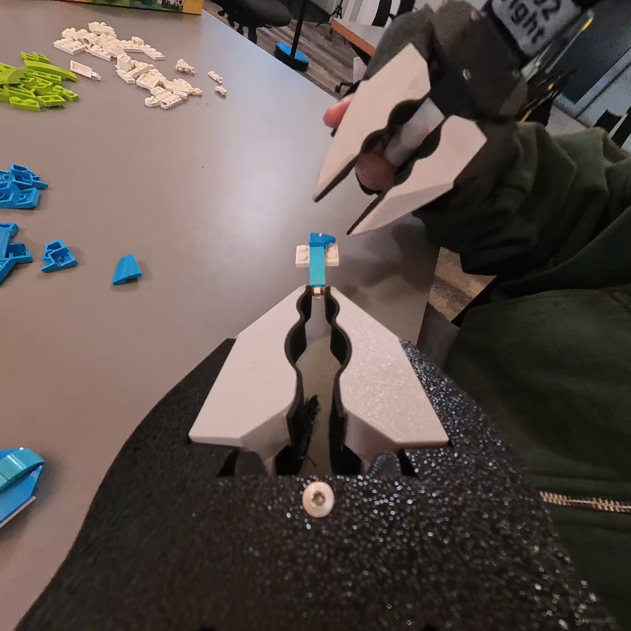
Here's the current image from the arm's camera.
Input: Need to know how much deeper the grey table at 204,191 is than the spot at pixel 476,411.
Output: The grey table at 204,191 is 0.159m farther back.
Input: Need to know how much deeper the spot at pixel 246,0 is than the spot at pixel 53,183.
Output: The spot at pixel 246,0 is 1.504m farther back.
Input: Need to know how much deeper the spot at pixel 146,46 is than the small Lego assembly at 317,259.
Output: The spot at pixel 146,46 is 0.182m farther back.
